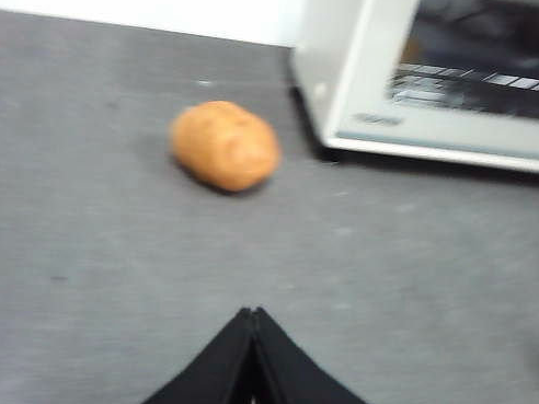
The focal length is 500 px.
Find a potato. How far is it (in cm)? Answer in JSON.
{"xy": [222, 141], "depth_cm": 35.6}
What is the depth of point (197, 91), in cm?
54.3
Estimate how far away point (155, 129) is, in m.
0.453
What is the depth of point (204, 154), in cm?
36.6
